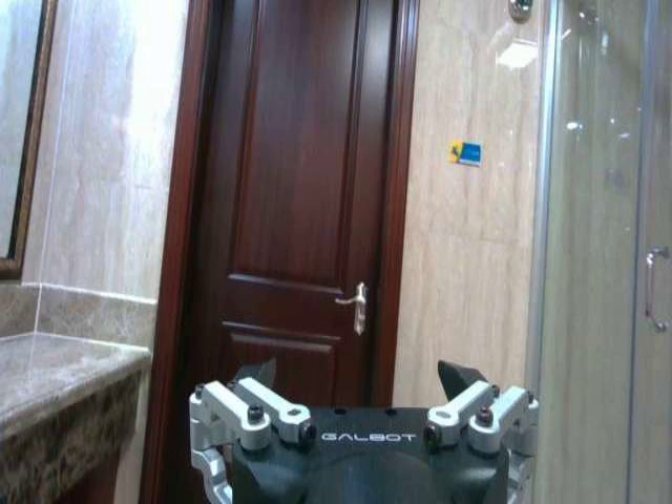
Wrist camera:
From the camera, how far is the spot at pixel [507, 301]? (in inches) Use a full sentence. Seen from the camera, the spot at pixel [507, 301] lies at a depth of 48.7 inches.
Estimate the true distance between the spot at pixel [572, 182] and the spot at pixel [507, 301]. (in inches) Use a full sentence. A straight line from the spot at pixel [572, 182] to the spot at pixel [507, 301] would be 14.8 inches long.
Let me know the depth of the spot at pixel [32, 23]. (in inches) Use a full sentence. The spot at pixel [32, 23] appears at a camera distance of 41.6 inches.
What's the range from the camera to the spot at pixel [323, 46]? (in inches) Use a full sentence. In camera coordinates, the spot at pixel [323, 46] has a depth of 52.5 inches.
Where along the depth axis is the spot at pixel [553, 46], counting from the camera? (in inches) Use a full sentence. The camera's distance to the spot at pixel [553, 46] comes out to 50.2 inches.
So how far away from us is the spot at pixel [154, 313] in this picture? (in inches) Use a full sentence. In camera coordinates, the spot at pixel [154, 313] has a depth of 43.4 inches.
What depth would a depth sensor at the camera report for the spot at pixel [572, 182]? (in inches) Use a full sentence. From where the picture was taken, the spot at pixel [572, 182] is about 46.3 inches away.
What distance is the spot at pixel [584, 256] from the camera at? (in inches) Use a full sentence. Along the camera's viewing axis, the spot at pixel [584, 256] is 42.5 inches out.
